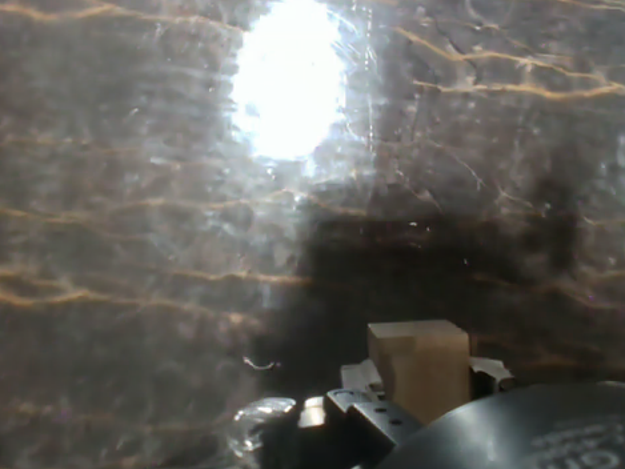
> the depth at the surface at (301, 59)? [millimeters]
roughly 304 millimeters
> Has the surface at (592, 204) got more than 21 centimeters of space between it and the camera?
yes
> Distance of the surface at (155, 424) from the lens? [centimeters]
roughly 33.3 centimeters
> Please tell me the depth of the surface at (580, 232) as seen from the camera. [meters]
roughly 0.320 meters
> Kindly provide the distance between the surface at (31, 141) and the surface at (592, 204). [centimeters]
roughly 29.1 centimeters
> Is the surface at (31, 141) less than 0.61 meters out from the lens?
yes
